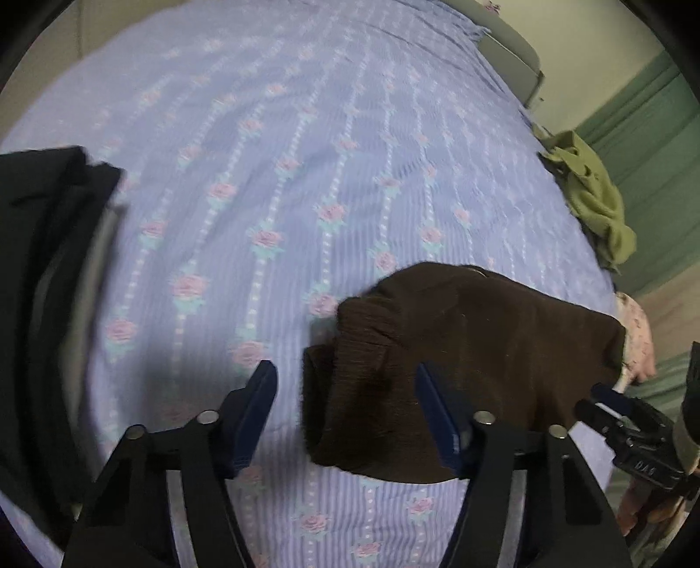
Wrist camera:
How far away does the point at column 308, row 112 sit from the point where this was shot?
~251mm
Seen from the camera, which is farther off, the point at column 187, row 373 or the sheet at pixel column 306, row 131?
the sheet at pixel column 306, row 131
